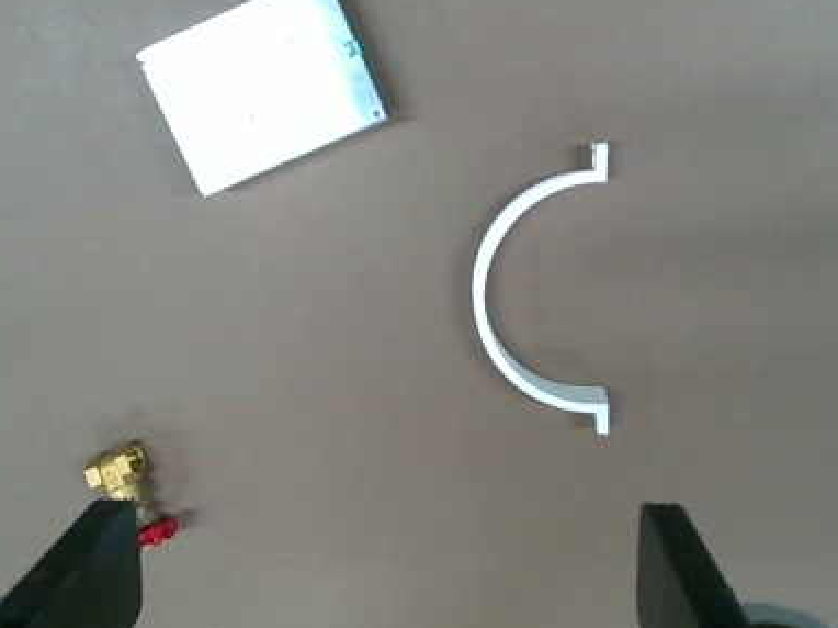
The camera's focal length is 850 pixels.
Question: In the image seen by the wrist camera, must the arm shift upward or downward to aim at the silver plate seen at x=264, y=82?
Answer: up

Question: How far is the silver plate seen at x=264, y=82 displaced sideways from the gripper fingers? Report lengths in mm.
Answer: left by 101 millimeters

